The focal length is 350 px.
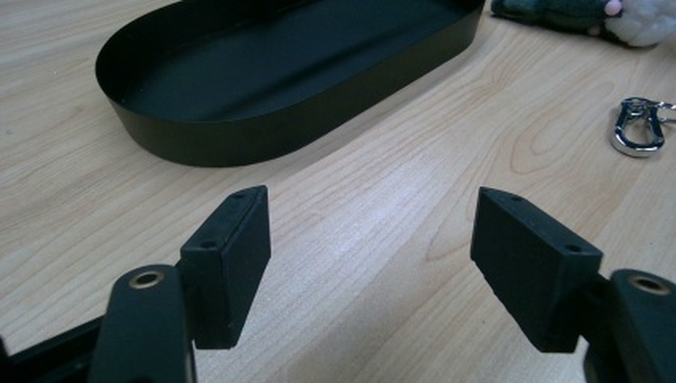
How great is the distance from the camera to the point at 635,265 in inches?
5.84

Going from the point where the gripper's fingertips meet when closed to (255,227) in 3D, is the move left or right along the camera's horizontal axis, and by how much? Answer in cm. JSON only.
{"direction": "left", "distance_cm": 3.0}

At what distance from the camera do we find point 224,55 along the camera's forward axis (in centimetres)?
25.6

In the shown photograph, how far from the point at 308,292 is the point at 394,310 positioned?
3.5cm

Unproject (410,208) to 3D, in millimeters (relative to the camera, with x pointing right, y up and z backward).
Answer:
(35, -8, -169)

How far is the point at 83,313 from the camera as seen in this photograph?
13.6 cm

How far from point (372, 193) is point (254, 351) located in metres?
0.089

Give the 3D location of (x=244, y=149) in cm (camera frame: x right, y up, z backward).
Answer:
(-4.8, 2.2, -17.9)

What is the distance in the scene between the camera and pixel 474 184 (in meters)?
0.179

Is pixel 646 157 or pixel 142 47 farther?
pixel 142 47

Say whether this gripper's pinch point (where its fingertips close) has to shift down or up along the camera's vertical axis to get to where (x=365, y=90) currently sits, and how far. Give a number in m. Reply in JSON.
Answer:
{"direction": "up", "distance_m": 0.068}

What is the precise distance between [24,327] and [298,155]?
137mm

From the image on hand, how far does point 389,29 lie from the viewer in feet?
0.926

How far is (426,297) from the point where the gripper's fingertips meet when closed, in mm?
51

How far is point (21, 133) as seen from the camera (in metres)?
0.205

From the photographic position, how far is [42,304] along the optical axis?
5.45 inches

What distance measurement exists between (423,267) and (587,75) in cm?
20.4

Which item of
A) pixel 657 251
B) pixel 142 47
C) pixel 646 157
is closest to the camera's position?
pixel 657 251

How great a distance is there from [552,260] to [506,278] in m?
0.017

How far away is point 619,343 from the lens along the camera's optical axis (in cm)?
5.5

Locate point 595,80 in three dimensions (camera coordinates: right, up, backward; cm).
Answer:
(17.9, 7.7, -23.9)

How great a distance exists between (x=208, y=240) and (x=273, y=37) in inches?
9.47

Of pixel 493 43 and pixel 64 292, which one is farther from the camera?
pixel 493 43

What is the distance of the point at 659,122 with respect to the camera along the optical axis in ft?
0.644

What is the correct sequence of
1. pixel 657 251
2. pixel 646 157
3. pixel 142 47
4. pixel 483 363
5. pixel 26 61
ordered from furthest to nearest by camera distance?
pixel 26 61
pixel 142 47
pixel 646 157
pixel 657 251
pixel 483 363

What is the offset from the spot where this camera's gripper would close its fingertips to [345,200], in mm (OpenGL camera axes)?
(-6, 3, -59)

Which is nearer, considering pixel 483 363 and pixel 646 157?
pixel 483 363
